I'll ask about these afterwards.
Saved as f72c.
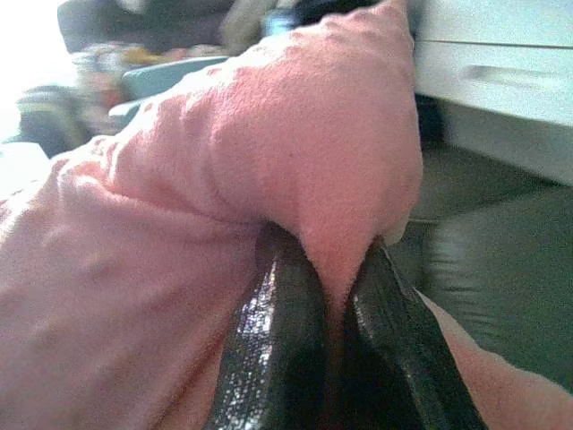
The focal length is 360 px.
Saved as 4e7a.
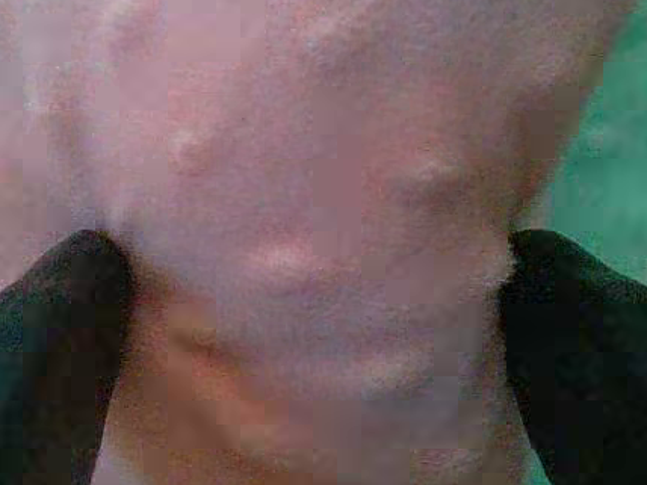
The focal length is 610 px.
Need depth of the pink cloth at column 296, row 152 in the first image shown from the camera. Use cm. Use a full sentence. The estimated depth of the pink cloth at column 296, row 152 in the first image shown from the camera is 7.6 centimetres.
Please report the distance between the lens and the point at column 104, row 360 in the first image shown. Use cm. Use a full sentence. The depth of the point at column 104, row 360 in the first image shown is 8.7 centimetres.
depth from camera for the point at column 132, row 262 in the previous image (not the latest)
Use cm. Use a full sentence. The camera's distance to the point at column 132, row 262 in the previous image (not the latest) comes out to 10.1 centimetres.
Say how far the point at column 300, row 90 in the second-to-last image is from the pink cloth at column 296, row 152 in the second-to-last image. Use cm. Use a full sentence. A string stretched from the point at column 300, row 90 in the second-to-last image to the pink cloth at column 296, row 152 in the second-to-last image would measure 1.7 centimetres.
